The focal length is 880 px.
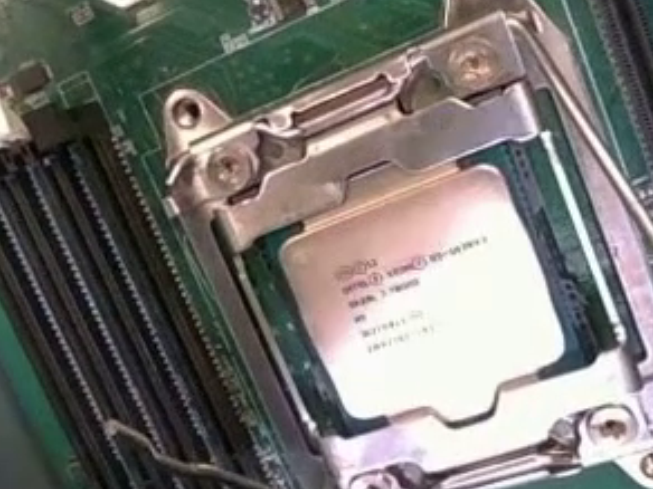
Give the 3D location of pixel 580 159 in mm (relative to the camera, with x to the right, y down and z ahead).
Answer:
(42, -14, 157)

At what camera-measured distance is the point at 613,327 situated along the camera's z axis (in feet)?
0.532

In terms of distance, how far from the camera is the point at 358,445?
170mm

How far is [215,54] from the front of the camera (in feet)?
0.535

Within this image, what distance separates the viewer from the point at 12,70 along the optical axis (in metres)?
0.169

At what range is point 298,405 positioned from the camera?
0.572ft

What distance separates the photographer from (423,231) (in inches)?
6.23

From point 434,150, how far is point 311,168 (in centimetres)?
2.1

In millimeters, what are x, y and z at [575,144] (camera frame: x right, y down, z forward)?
(41, -17, 156)

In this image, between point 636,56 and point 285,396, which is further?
point 285,396

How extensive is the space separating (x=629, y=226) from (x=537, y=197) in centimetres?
1.5

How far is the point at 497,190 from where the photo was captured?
0.507 ft

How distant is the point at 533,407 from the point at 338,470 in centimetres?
3.9

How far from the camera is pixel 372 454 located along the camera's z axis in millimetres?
170

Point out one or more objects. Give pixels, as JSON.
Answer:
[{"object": "thin wire lever", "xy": [184, 467]}]
